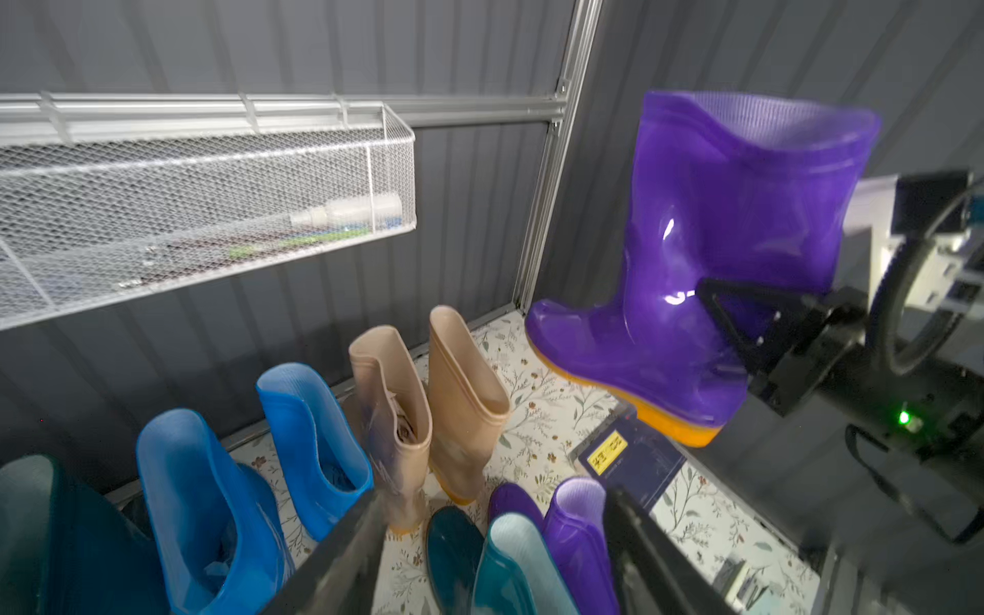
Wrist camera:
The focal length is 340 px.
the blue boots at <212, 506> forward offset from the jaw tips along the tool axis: 16 cm
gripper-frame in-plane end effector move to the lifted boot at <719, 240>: right: 17 cm and up: 1 cm
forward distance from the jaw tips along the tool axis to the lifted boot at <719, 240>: 19 cm
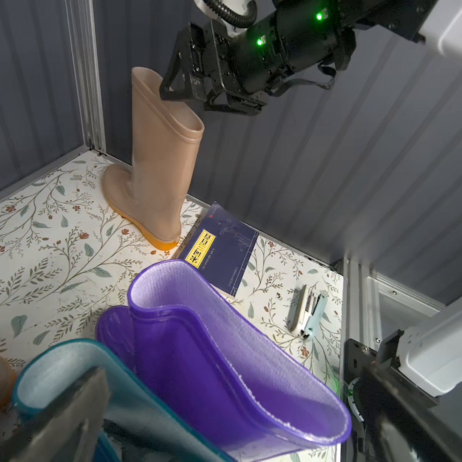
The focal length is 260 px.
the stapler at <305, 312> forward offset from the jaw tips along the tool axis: 31 cm
